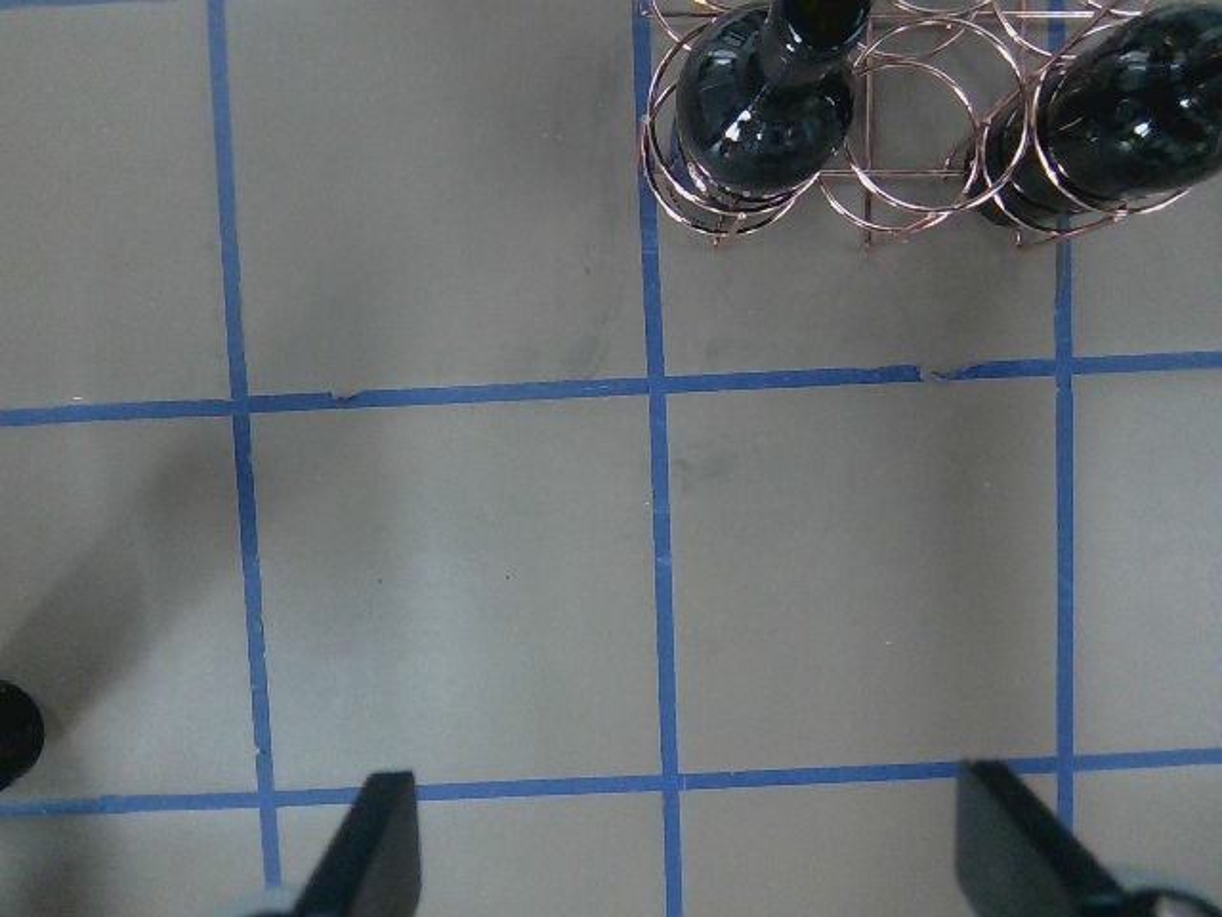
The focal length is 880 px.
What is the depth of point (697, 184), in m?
0.387
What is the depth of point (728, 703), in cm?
52.8
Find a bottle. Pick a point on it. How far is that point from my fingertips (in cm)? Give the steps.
Where the fingertips would meet: pixel (682, 784), depth ≈ 16.0 cm
Bottle: pixel (732, 115), depth ≈ 32.9 cm
Forward = object depth - fingertip depth = 32.9 - 16.0 = 16.9 cm
Right of the fingertips ≈ 3.0 cm
Down from the fingertips ≈ -18.6 cm
Straight-line distance = √(forward² + right² + down²) = √(16.9² + 3.0² + (-18.6)²) = 25.3 cm
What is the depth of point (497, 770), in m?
0.531
